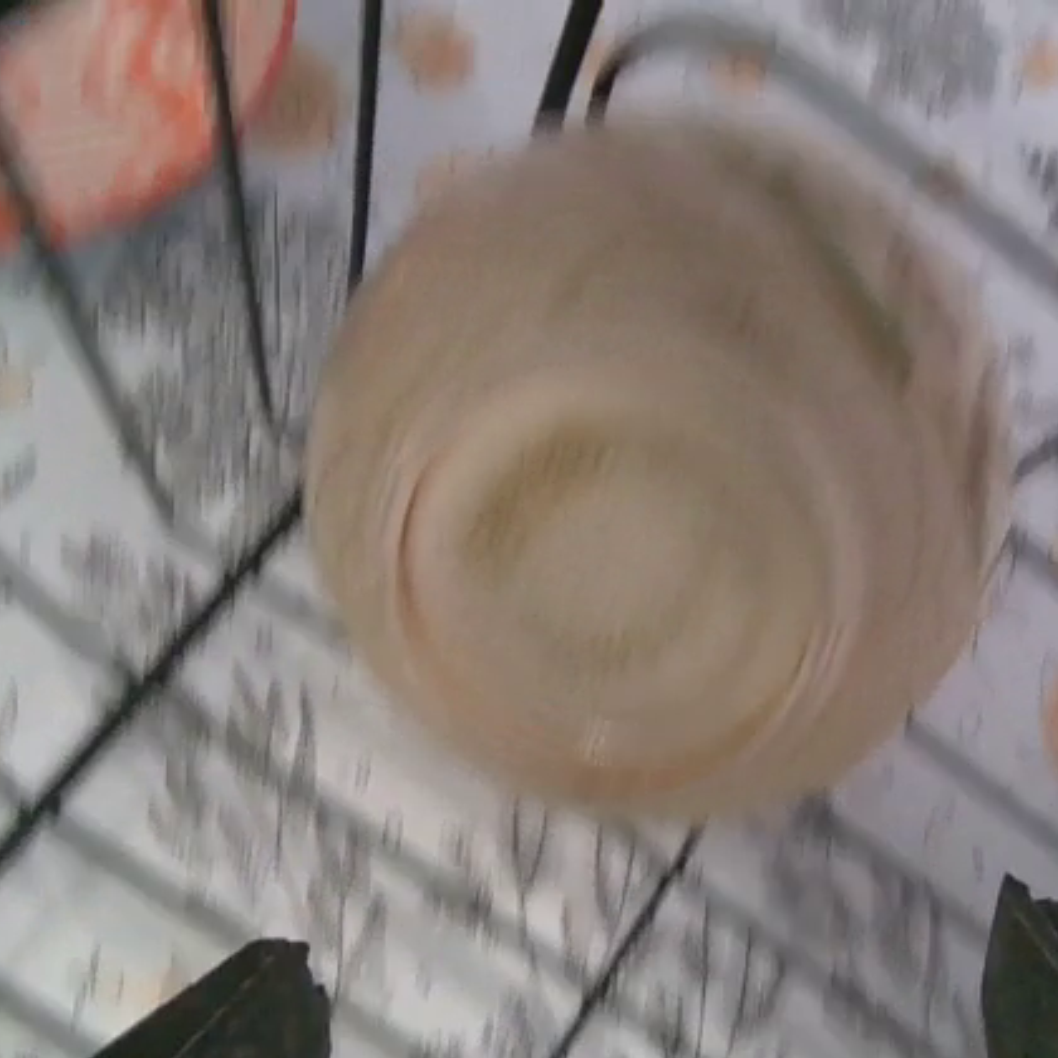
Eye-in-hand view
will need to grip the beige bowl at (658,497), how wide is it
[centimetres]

9.6 centimetres, roughly.

